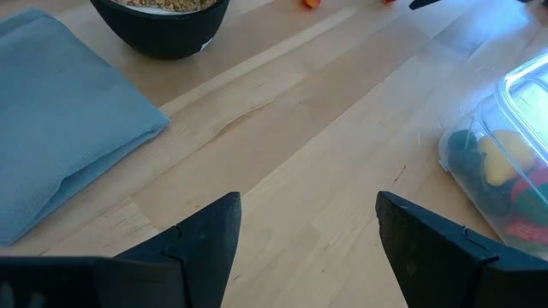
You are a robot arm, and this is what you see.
Tell me how far into the scene the folded grey-blue cloth at 59,120 sits, measured from the camera. Answer in centimetres. Reply in plain English.

The folded grey-blue cloth at 59,120 sits about 17.7 cm away.

What's the camera's distance to the spot at pixel 335,98 in centimetres? Reply in plain English.

27.3 cm or so.

Could you estimate how far the spot at pixel 360,198 is from the camera in centimetres? Reply in plain English.

The spot at pixel 360,198 sits about 23.4 cm away.

How much distance lies between the spot at pixel 360,198 and the spot at pixel 361,204, point to point in centimetres? Reply in plain English.

About 0.5 cm, straight-line.

distance from camera to the spot at pixel 207,95 in centimetres? Reply in plain English.

Maybe 23.7 cm.

